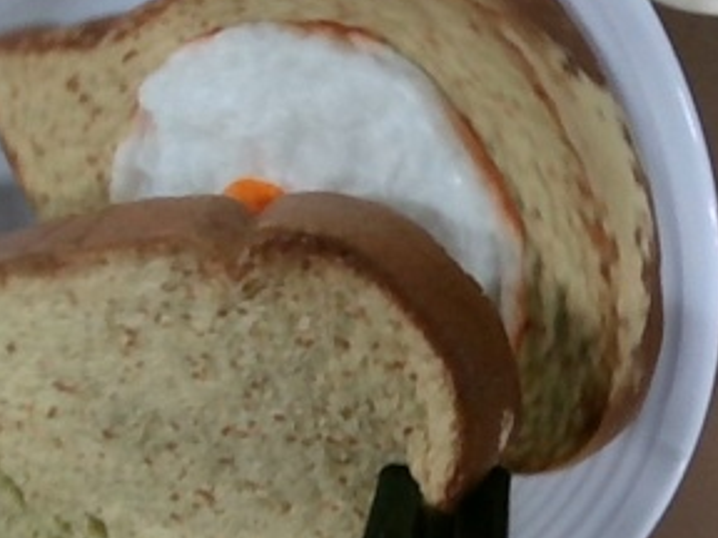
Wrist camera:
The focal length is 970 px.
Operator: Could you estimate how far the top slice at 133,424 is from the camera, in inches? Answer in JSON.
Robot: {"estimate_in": 7.1}
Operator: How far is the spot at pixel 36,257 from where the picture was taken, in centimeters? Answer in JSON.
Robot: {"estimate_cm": 17.7}
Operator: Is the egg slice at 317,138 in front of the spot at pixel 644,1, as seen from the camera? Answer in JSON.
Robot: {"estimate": false}
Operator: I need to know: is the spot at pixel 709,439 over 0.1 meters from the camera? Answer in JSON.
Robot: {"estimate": true}
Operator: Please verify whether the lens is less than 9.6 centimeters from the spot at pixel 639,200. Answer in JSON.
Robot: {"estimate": false}
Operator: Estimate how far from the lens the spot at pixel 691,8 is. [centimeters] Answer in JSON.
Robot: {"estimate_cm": 17.2}
